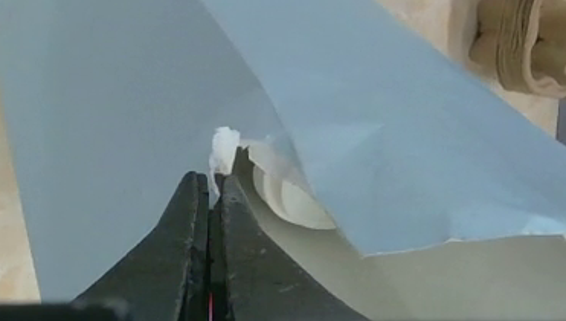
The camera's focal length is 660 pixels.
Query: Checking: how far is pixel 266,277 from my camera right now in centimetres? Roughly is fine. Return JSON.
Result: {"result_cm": 9}
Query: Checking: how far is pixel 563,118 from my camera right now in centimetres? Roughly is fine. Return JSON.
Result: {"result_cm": 86}
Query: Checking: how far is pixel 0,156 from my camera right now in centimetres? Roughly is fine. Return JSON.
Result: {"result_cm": 38}
